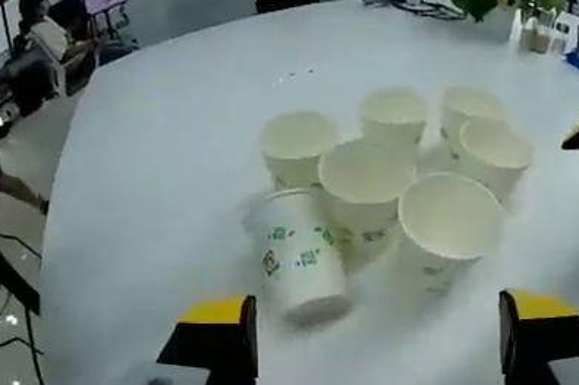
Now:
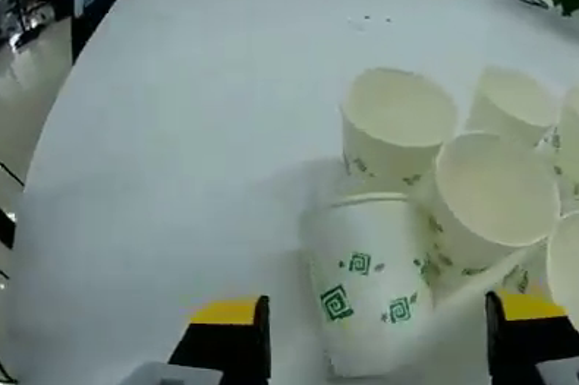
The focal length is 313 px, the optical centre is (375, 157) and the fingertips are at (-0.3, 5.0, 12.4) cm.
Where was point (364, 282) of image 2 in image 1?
[284, 246]
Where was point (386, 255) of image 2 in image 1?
[294, 225]
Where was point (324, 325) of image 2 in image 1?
[266, 280]
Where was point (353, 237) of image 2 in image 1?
[273, 219]
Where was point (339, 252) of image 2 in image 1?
[266, 230]
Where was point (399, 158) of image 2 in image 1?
[301, 168]
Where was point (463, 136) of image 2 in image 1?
[340, 144]
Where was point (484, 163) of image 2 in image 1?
[358, 158]
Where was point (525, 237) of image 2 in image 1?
[384, 197]
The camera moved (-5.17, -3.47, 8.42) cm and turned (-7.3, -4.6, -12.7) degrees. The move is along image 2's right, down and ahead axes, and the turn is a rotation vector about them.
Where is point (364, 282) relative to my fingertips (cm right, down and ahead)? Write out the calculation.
Same point in image 1: (284, 246)
Lens distortion: small
Corrected for the turn = (284, 246) rotated by (7.3, 4.6, 12.7) degrees = (300, 185)
Parallax in y = 185 - 282 = -97 px
Pixels from centre = 185 - 157 = 28 px
Depth = (focal length * move down - pixels from centre * move ahead) / parallax = (313 * (-3.47) - 28 * 8.42) / (-97) = (-1086.11 - 235.76) / (-97) = -1321.87 / (-97) = 13.6 cm
Right of the camera: about -0.5 cm
Down from the camera: about 5.8 cm
From the fingertips = (right, down, depth) - fingertips = (-0.5, 5.8, 13.6) - (-0.3, 5.0, 12.4) = (-0.2, 0.8, 1.2) cm
Would the fingertips close on that exact spot? maybe
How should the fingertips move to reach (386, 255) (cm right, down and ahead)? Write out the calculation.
Same point in image 1: (294, 225)
Lens distortion: small
Corrected for the turn = (294, 225) rotated by (7.3, 4.6, 12.7) degrees = (313, 168)
Parallax in y = 168 - 255 = -87 px
Pixels from centre = 168 - 157 = 11 px
Depth = (focal length * move down - pixels from centre * move ahead) / parallax = (313 * (-3.47) - 11 * 8.42) / (-87) = (-1086.11 - 92.62) / (-87) = -1178.73 / (-87) = 13.5 cm
Right of the camera = (x - centre x) * depth / focal length = (386 - 375) * 13.5 / 313 = 0.5 cm
Down from the camera = (y - centre y) * depth / focal length = (255 - 157) * 13.5 / 313 = 4.2 cm
From the fingertips = (right, down, depth) - fingertips = (0.5, 4.2, 13.5) - (-0.3, 5.0, 12.4) = (0.8, -0.8, 1.1) cm
Would the fingertips close on that exact spot? maybe
